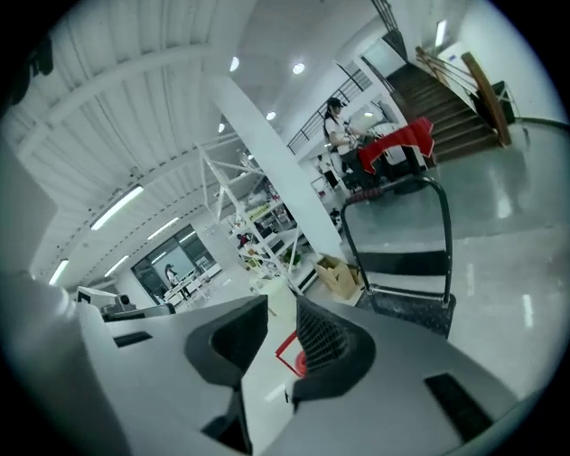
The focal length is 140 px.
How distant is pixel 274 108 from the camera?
17.929 feet

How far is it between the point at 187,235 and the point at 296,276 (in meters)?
5.588

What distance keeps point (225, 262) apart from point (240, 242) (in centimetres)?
108.9

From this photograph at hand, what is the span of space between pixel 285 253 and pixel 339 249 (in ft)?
2.052

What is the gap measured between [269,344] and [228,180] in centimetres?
166.0

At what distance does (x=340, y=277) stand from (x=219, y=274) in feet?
17.322

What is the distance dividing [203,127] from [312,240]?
2372mm

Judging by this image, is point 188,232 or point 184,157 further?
point 188,232

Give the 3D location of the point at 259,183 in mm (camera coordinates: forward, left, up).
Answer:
(1840, 352, 618)

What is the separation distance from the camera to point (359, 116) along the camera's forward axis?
171.22 inches

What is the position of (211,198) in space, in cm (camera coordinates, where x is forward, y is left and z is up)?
(238.3, 138.6, 56.9)

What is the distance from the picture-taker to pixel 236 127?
46.63 inches

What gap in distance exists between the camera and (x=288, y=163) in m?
1.251

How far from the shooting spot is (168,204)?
328.2 cm

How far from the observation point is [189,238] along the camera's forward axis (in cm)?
512.4

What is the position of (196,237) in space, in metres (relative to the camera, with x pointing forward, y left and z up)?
(5.233, 3.777, -0.379)

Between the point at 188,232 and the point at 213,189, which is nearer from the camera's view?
the point at 213,189

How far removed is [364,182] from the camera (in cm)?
171.0

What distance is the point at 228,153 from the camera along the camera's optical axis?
1369 mm

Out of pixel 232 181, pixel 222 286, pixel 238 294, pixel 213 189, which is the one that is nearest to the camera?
pixel 232 181

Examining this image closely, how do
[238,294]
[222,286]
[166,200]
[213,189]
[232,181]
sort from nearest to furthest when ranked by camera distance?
[232,181] → [213,189] → [238,294] → [166,200] → [222,286]

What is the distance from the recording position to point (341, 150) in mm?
1706

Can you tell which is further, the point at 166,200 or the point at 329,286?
the point at 166,200
